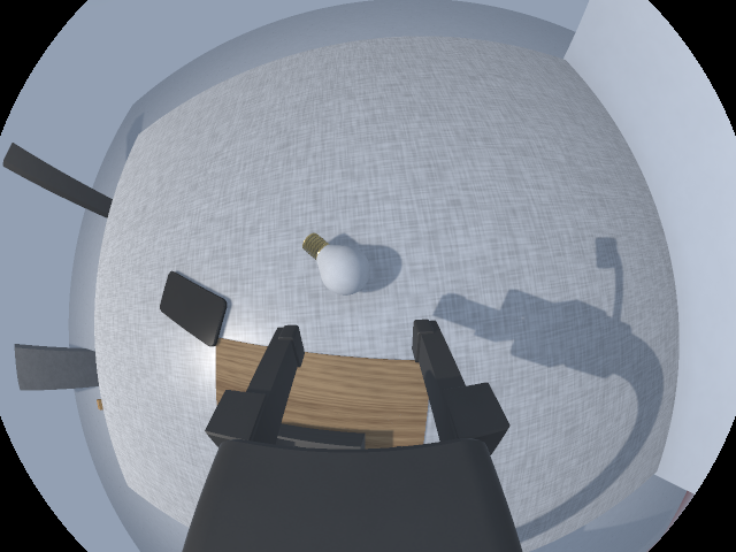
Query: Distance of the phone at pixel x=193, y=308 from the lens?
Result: 31.6 cm
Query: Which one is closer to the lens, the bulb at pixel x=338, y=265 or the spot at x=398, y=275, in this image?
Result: The bulb at pixel x=338, y=265
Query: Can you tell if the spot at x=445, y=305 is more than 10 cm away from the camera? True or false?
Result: True
